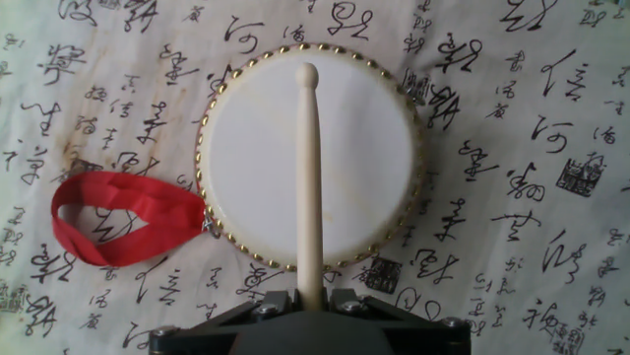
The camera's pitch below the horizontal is 88°.
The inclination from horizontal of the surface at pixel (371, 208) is 2°.
